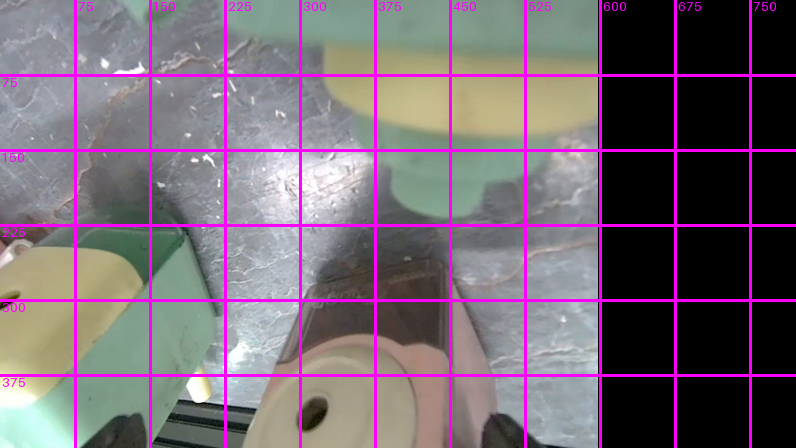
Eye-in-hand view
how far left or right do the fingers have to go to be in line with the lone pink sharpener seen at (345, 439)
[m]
right 0.007 metres

